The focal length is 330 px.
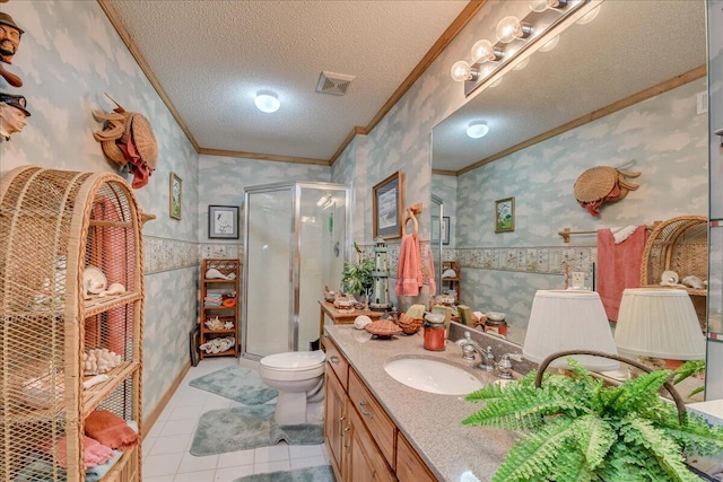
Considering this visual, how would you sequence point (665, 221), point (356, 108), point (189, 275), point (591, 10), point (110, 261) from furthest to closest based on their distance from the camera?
point (189, 275) > point (356, 108) > point (110, 261) > point (591, 10) > point (665, 221)

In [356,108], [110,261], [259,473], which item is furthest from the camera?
[356,108]

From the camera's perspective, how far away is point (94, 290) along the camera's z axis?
1.17 meters

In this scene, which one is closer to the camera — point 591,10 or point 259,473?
point 591,10

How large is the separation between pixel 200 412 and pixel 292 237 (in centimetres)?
181

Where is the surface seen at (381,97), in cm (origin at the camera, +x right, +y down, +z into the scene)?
(16, -115, 262)

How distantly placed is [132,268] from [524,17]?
198cm

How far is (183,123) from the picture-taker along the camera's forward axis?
319 centimetres

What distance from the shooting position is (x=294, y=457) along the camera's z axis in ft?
6.69

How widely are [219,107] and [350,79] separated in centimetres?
127

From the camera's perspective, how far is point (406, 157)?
7.67ft

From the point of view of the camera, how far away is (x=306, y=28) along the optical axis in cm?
185

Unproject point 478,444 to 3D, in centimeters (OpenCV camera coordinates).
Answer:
(28, 49, 79)

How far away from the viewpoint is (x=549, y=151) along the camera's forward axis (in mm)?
1195

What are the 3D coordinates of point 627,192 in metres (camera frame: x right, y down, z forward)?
(0.76, -0.14, 0.93)

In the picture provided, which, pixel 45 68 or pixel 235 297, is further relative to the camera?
pixel 235 297

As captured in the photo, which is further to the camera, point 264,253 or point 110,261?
point 264,253

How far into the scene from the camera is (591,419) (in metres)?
0.55

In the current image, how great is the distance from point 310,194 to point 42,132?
2.55 metres

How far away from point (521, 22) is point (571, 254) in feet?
3.11

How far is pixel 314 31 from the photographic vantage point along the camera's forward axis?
1.87 m

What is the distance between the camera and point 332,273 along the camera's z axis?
3.70m

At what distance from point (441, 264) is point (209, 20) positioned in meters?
1.86
